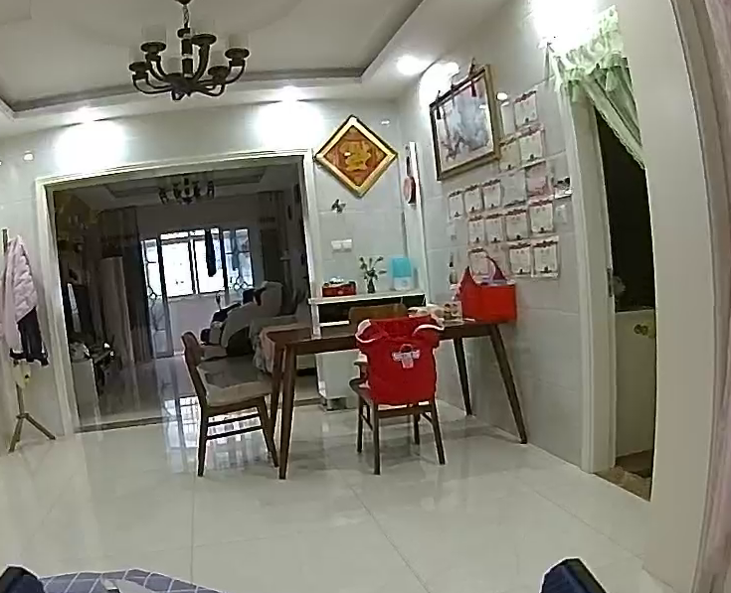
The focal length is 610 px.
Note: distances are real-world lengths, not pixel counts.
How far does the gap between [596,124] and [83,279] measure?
412.2 centimetres

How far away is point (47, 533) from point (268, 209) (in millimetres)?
3498

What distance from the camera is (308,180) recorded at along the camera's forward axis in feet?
16.17

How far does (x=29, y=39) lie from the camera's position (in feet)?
9.83

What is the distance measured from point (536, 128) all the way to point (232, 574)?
2.57m

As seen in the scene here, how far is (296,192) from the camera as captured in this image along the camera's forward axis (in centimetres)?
529.1

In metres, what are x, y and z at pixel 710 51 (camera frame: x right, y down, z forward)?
(1.005, -0.746, 1.478)

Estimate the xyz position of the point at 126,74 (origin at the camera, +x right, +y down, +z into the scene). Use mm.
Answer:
(-1648, -1654, 3990)

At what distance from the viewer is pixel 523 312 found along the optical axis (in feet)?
11.12

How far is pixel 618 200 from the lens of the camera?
2806mm

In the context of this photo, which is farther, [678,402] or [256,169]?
[256,169]

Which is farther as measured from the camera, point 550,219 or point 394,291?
point 394,291

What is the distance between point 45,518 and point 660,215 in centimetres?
292.7

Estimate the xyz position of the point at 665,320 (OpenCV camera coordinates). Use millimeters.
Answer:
(930, 43, 1739)

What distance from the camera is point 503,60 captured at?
329.7cm

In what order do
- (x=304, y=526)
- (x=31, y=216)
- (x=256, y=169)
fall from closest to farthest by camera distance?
(x=304, y=526) → (x=31, y=216) → (x=256, y=169)

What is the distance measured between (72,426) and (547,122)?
400.9 cm

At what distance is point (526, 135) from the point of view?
125.74 inches

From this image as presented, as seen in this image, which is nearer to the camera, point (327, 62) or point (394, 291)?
point (327, 62)

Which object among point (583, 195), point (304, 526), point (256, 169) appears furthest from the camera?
point (256, 169)

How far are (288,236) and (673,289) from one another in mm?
3996

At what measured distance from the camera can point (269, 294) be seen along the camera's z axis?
17.205ft

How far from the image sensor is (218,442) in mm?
3858
